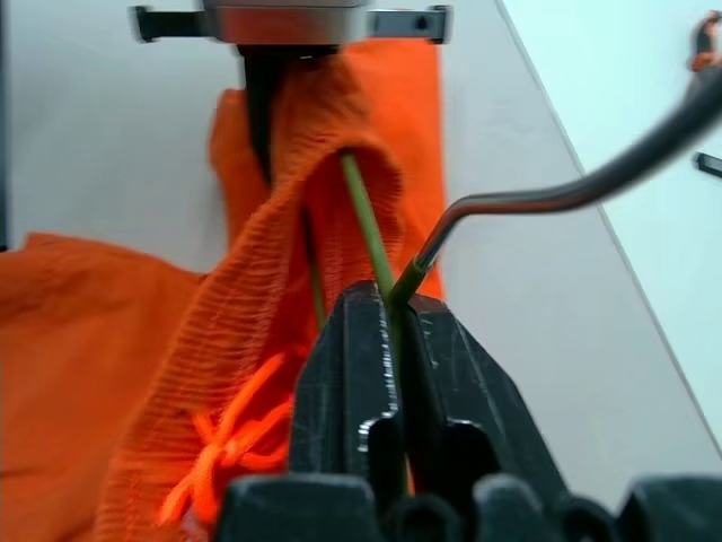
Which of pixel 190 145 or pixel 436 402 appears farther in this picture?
pixel 190 145

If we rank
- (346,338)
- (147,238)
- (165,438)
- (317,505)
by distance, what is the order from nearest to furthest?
(317,505), (346,338), (165,438), (147,238)

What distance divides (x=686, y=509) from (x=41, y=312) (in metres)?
0.25

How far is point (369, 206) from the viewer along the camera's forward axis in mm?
116

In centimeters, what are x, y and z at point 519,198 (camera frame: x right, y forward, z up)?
(2.6, 6.9, 1.1)

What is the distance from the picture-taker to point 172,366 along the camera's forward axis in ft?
0.40

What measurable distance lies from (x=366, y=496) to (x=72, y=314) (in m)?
0.22

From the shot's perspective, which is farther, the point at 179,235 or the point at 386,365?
the point at 179,235

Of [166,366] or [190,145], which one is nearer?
[166,366]

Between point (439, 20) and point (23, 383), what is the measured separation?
249mm

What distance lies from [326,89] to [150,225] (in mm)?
154

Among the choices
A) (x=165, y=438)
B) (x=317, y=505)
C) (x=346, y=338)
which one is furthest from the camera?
(x=165, y=438)

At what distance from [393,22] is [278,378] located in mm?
148

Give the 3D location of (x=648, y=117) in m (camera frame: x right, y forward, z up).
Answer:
(0.251, 0.379, 0.128)

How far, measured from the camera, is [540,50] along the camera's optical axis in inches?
15.23

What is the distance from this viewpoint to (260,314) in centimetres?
13.4

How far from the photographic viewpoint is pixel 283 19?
0.14 m

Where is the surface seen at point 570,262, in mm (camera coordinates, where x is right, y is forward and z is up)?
(143, 297, 4)

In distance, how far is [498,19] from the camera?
392mm

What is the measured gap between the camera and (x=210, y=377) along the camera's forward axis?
13.1 cm

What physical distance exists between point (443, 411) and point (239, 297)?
8.1 centimetres

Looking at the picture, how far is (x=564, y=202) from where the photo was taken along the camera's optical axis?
63mm

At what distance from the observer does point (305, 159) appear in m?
0.13
